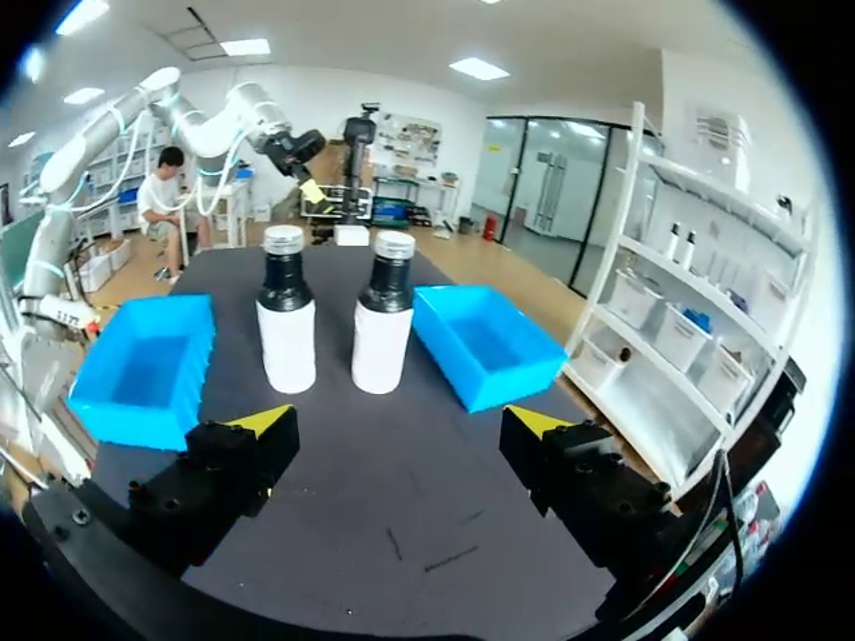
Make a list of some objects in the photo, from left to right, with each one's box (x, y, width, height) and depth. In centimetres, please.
1. white box: [252, 206, 19, 17]; 351.1 cm
2. black and white bottle: [256, 226, 61, 168]; 25.7 cm
3. white box: [334, 224, 36, 22]; 254.8 cm
4. black and white bottle: [351, 231, 64, 163]; 29.2 cm
5. blue plastic bin: [414, 286, 152, 127]; 47.2 cm
6. red fire extinguisher: [482, 215, 15, 25]; 440.3 cm
7. white storage bin: [570, 338, 57, 51]; 128.8 cm
8. white storage bin: [607, 270, 56, 60]; 112.8 cm

